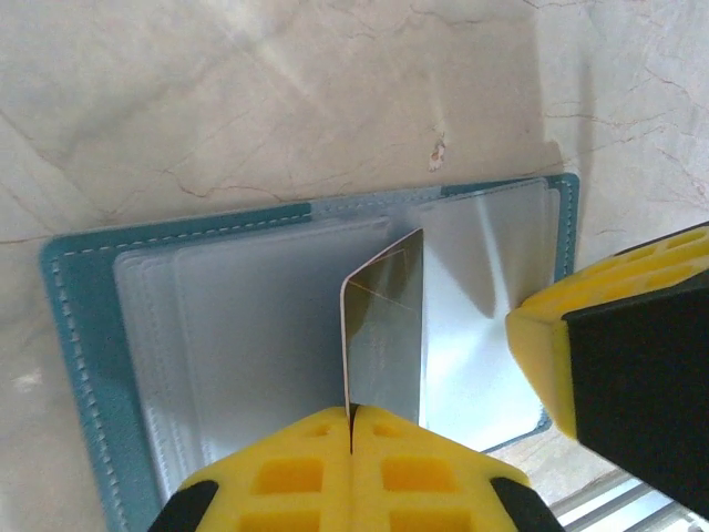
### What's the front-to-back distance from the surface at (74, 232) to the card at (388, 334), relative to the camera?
24mm

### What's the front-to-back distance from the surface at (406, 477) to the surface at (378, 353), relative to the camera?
41mm

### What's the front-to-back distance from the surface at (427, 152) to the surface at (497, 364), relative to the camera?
33mm

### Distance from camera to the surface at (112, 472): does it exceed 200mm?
no

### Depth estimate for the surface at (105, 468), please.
107mm

